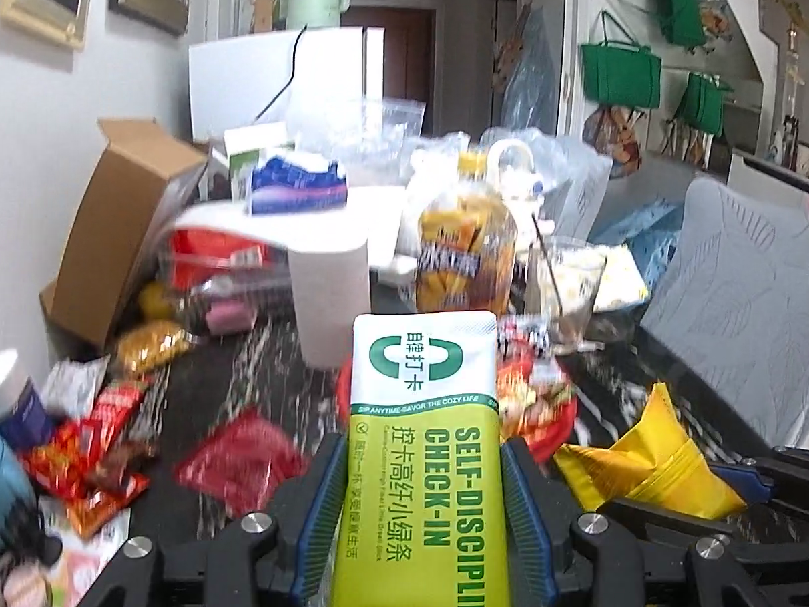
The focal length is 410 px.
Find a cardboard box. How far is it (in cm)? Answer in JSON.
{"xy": [145, 175], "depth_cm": 33.2}
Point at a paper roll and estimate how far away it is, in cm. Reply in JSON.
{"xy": [330, 272], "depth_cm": 35.2}
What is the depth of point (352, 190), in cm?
61.8
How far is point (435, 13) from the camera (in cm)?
289.7
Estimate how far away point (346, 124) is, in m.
0.63
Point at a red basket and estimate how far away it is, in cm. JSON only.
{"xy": [546, 441], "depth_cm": 25.5}
